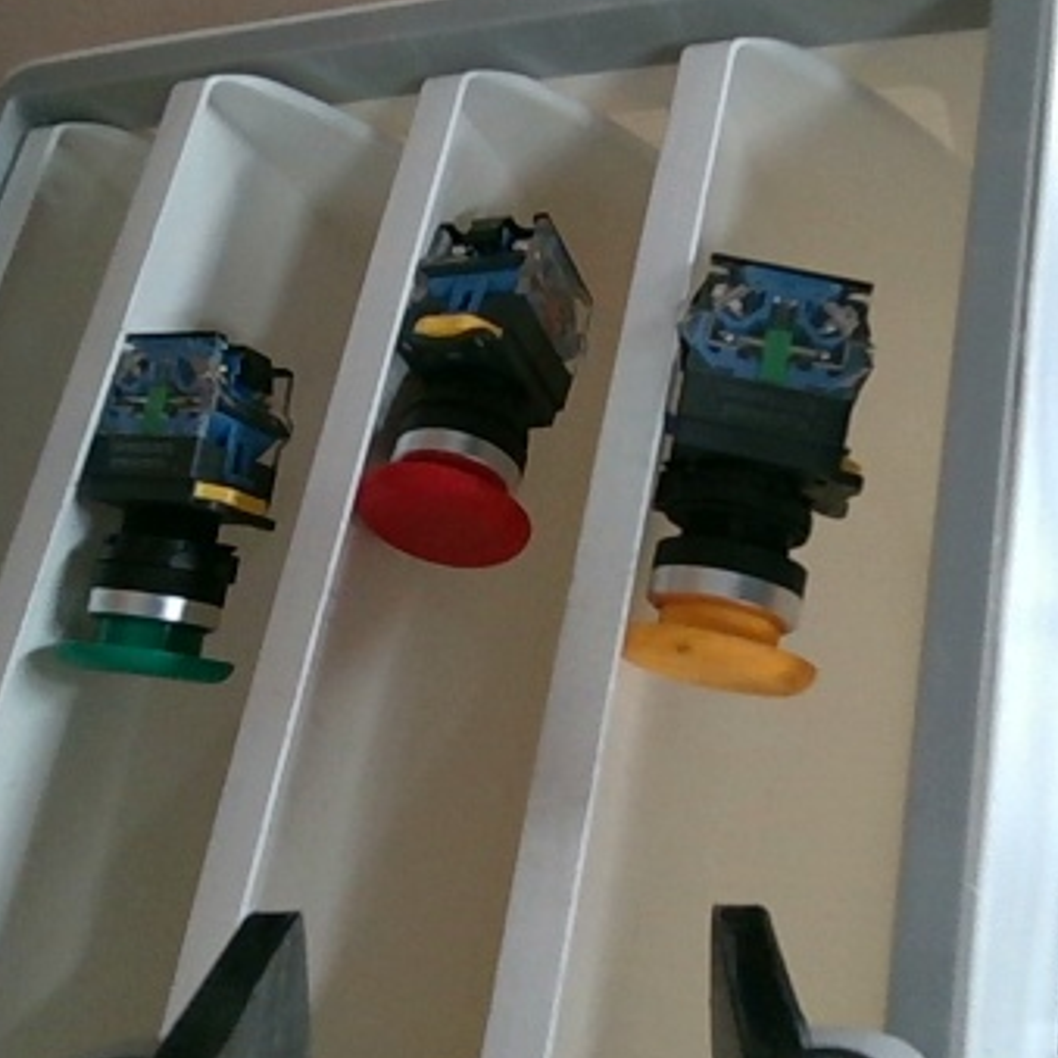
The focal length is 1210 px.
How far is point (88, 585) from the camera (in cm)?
27.2
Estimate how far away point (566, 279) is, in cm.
28.0
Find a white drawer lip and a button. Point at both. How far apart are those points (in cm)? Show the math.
White drawer lip: pixel (1018, 376), depth ≈ 19.6 cm
Button: pixel (725, 641), depth ≈ 21.8 cm
Difference in the image plane ≈ 6.4 cm
Depth difference = 21.8 − 19.6 = 2.2 cm
Straight-line distance = √(difference in the image plane² + depth difference²) = √(6.4² + 2.2²) = 6.8 cm
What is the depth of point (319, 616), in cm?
24.2
